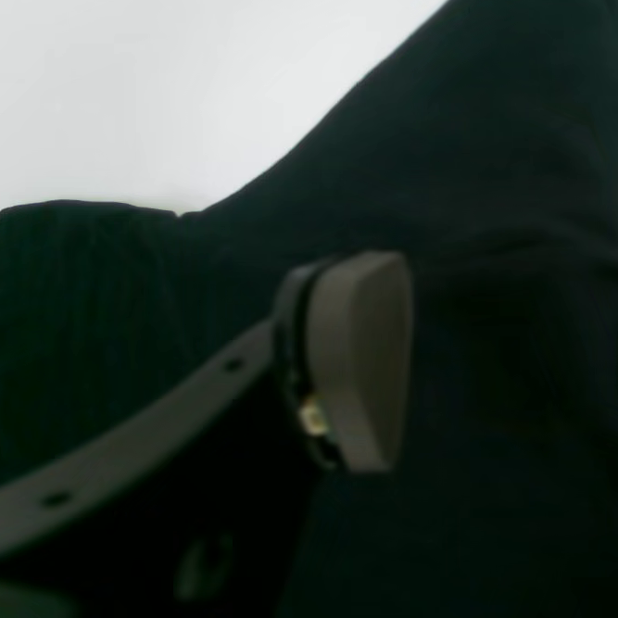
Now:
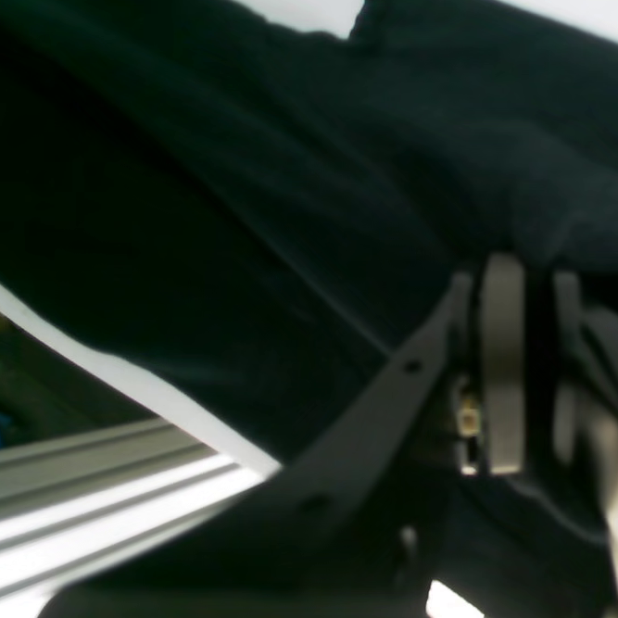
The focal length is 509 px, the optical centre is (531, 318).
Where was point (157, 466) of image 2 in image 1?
out of view
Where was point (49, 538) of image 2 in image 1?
out of view
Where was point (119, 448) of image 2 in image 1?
out of view
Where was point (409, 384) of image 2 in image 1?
on the gripper
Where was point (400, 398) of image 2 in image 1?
on the gripper
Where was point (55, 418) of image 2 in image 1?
out of view
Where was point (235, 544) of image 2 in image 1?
on the gripper
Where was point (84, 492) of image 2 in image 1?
out of view
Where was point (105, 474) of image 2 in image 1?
out of view
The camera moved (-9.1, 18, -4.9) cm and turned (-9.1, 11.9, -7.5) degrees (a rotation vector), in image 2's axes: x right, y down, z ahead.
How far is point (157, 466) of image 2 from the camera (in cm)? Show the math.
In image 1: out of view, so can't triangulate
Depth by eye ≈ 31.0 cm
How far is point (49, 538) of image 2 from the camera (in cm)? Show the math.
In image 1: out of view, so can't triangulate
Depth by eye ≈ 25.5 cm
